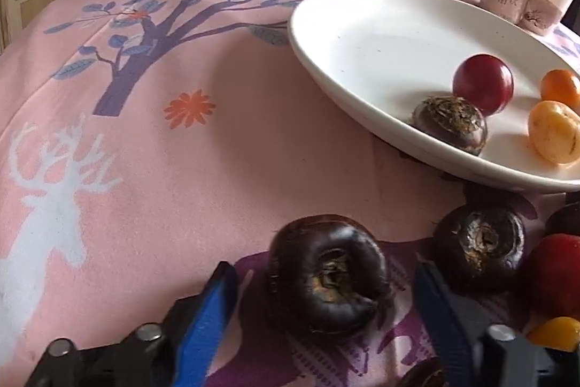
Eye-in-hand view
Query: Tell me the width of the dark fruit at (327, 277) in the real world. Report lengths in meters.
Result: 0.040 meters
Query: Work out how far the white plate is from the camera's viewpoint. Report lengths in meters.
Result: 0.238 meters
Query: Please identify which of the red fruit at (482, 78) and the dark fruit at (327, 277) is nearest the camera.
Result: the dark fruit
